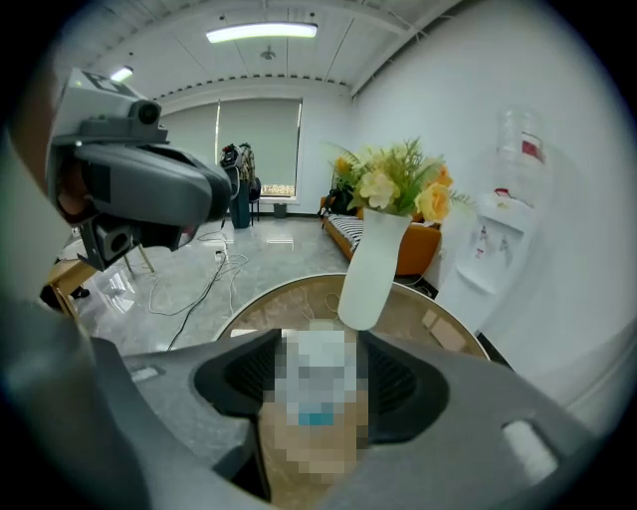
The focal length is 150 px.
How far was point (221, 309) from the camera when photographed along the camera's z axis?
2.693ft

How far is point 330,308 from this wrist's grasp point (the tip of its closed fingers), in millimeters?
285

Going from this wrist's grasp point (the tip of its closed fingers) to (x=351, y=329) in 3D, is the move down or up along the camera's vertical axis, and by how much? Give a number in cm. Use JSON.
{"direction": "down", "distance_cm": 10.9}

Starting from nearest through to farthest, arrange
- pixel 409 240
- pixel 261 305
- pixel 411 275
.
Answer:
pixel 261 305 < pixel 409 240 < pixel 411 275

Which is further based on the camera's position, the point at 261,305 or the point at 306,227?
the point at 306,227

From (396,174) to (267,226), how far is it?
2.537 metres

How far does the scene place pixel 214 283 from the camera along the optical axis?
1.027 m

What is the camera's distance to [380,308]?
0.290 metres

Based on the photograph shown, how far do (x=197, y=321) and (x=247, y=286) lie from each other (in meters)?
0.429

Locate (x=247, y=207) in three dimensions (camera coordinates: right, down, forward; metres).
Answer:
(-1.151, -0.741, 2.173)

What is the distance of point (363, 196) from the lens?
20.7cm

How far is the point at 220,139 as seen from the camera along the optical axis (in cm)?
231.2

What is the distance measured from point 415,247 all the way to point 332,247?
1060mm

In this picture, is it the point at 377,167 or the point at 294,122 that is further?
the point at 294,122

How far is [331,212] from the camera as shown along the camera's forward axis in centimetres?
201.4

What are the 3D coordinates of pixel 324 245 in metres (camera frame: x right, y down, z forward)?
(0.060, -0.121, 1.969)

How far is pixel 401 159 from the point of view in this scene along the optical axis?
16.5 centimetres

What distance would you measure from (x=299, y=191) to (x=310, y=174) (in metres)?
0.422

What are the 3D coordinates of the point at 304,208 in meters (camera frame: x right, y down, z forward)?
(-0.360, -1.011, 3.204)

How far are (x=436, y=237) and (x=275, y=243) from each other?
5.626 ft

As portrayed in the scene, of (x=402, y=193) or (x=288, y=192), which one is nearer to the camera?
(x=402, y=193)

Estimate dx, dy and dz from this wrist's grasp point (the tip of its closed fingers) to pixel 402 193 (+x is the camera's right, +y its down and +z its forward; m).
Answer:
(0.114, -0.132, 0.067)

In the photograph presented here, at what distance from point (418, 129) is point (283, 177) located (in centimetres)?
257.8

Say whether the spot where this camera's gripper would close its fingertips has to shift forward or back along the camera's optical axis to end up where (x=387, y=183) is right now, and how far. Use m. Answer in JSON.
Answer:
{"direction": "forward", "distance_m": 0.068}

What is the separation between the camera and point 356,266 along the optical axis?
0.268m

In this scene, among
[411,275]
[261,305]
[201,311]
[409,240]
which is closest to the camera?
[261,305]

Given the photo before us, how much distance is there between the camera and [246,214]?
7.228ft
